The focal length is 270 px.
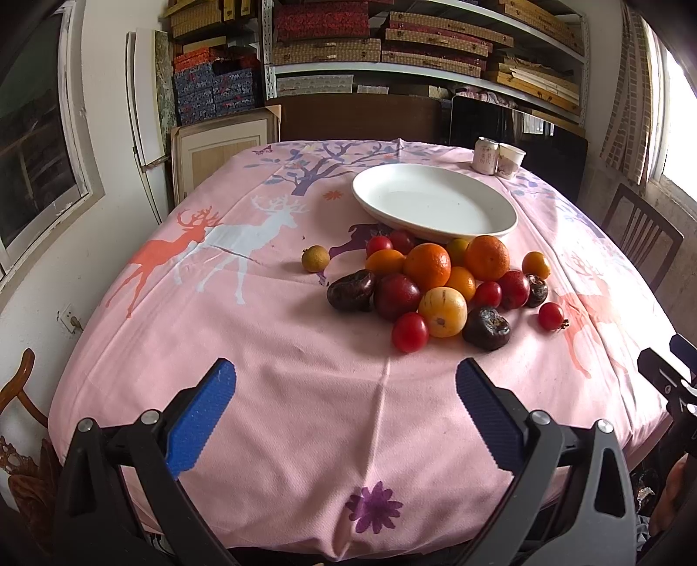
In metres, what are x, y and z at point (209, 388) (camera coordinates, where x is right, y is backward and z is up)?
(-0.049, -0.083, -0.037)

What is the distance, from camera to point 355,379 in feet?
0.614

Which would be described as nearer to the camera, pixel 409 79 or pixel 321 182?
pixel 321 182

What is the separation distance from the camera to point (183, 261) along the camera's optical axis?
0.948 ft

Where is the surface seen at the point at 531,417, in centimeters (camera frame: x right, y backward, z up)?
(5.7, -6.0, -4.0)

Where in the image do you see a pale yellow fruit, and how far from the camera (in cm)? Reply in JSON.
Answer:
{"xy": [443, 312], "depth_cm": 20.2}

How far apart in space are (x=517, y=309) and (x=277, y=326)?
242 millimetres

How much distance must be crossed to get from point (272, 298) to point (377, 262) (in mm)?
107

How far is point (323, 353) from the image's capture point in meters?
0.207

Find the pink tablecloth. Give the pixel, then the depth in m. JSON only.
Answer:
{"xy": [261, 331], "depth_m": 0.221}

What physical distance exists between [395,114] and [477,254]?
1.240 meters

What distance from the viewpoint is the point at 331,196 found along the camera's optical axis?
424 mm

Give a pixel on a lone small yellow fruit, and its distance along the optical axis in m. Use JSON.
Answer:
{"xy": [315, 259], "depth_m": 0.273}

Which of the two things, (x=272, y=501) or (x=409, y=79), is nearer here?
(x=272, y=501)

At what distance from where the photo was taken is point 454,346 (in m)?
0.211

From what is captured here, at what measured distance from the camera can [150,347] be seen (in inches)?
7.51

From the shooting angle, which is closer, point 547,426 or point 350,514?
point 547,426

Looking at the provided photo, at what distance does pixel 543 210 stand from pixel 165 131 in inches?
69.93

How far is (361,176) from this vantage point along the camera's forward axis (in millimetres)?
408

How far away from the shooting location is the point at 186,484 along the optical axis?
0.114 m
